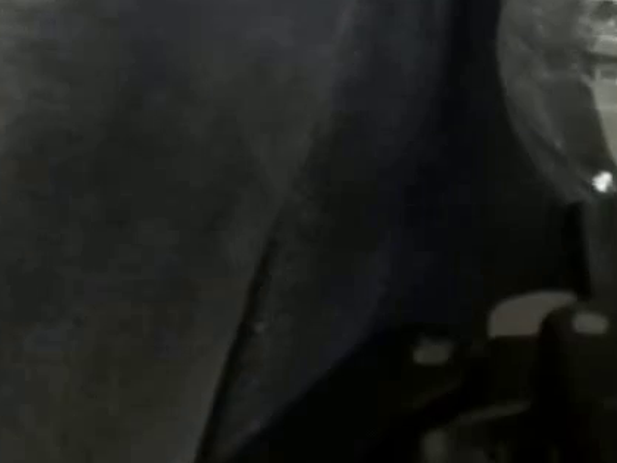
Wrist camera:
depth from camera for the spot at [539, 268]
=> Roughly 197 mm
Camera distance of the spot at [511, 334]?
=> Roughly 131 mm
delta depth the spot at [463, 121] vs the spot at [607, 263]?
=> Roughly 62 mm
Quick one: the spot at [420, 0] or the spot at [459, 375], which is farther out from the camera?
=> The spot at [420, 0]
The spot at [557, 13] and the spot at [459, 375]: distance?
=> Roughly 68 mm
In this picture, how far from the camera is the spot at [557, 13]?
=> Roughly 159 mm
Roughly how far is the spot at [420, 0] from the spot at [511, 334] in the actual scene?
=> Roughly 91 mm
